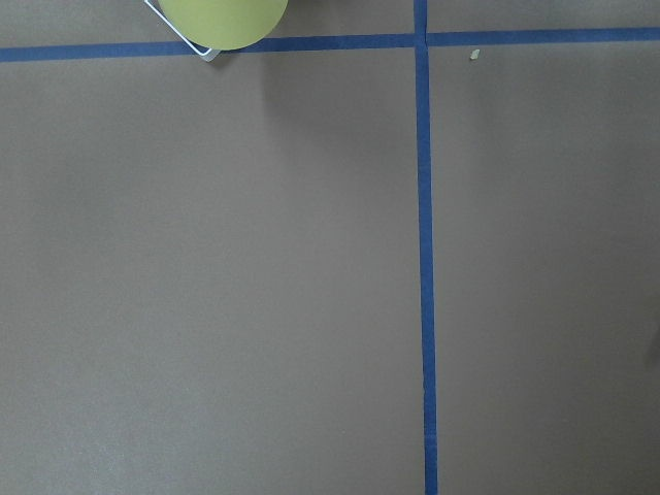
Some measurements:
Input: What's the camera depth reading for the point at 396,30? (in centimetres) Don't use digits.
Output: thirty-five centimetres
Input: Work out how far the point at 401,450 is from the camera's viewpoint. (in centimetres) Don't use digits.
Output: thirty-eight centimetres
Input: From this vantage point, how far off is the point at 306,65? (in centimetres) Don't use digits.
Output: thirty-five centimetres
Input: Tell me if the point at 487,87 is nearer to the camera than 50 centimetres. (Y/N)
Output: Y
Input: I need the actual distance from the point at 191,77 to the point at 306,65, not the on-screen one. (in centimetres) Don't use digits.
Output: nine centimetres
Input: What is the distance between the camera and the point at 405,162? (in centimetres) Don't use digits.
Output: thirty-six centimetres
